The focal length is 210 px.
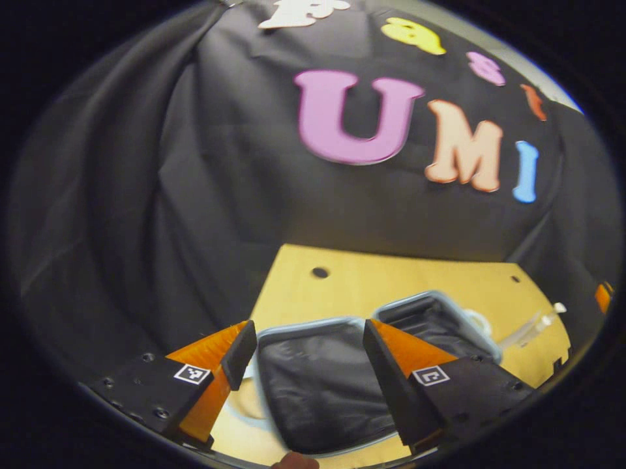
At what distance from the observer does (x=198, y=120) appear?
469 mm

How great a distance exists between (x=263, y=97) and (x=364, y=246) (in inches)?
24.38

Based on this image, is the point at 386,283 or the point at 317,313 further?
the point at 386,283

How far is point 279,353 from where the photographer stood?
28.9cm

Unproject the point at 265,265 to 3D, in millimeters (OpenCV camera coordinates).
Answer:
(-175, 130, 751)

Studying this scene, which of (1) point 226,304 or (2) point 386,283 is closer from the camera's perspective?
(2) point 386,283

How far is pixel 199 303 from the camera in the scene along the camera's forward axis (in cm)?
72.4

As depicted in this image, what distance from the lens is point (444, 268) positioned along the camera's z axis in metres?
0.644

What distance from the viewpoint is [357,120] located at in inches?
18.80

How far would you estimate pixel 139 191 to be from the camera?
0.427 metres

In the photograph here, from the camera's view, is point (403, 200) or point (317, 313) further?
point (403, 200)

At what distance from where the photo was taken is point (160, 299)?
539 millimetres

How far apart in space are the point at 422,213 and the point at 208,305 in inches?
36.07

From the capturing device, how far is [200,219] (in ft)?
2.000

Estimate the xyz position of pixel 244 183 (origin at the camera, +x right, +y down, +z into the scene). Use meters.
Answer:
(-0.207, -0.176, 0.589)

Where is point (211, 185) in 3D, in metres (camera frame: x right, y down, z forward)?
(-0.310, -0.172, 0.570)

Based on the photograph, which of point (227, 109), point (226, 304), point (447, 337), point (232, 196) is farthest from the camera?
point (226, 304)

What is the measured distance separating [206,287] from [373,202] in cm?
71.6

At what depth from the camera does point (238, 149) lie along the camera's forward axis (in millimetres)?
532

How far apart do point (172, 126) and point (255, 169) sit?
33.2cm

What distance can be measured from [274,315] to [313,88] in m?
0.666

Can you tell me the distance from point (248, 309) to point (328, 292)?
509 mm

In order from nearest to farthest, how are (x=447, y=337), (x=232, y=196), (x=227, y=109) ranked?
(x=447, y=337) < (x=227, y=109) < (x=232, y=196)
